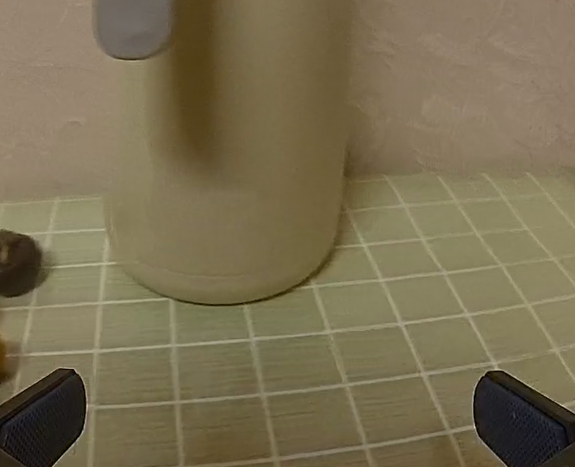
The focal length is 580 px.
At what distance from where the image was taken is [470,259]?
1.109ft

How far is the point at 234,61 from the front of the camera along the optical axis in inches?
8.75

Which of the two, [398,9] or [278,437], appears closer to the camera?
[278,437]

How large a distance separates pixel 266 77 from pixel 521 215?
0.23m

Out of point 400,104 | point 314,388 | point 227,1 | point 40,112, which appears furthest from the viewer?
point 400,104

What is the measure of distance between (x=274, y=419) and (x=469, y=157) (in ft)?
0.92

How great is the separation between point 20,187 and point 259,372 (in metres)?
0.24

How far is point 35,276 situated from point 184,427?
126mm

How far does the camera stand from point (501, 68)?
0.40 metres

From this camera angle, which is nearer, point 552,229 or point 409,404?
point 409,404

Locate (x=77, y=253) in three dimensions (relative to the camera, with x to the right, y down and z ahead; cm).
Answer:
(-12.1, 1.2, 32.9)

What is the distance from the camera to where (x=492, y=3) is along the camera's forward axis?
375 mm

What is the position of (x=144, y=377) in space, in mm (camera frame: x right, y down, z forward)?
(-64, 65, 258)

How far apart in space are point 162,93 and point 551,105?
0.33m

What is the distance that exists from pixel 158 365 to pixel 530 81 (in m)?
0.33

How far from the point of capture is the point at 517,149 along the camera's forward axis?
1.466ft

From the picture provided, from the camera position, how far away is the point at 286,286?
0.30 metres

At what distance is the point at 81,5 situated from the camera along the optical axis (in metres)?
0.33

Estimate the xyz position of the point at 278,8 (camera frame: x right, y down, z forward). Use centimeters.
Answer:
(-0.3, -8.7, 21.9)

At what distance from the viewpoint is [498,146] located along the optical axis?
0.44 m

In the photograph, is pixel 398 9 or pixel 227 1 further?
pixel 398 9

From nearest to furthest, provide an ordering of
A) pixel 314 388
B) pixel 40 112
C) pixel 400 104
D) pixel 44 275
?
1. pixel 314 388
2. pixel 44 275
3. pixel 40 112
4. pixel 400 104

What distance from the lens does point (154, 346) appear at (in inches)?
10.79
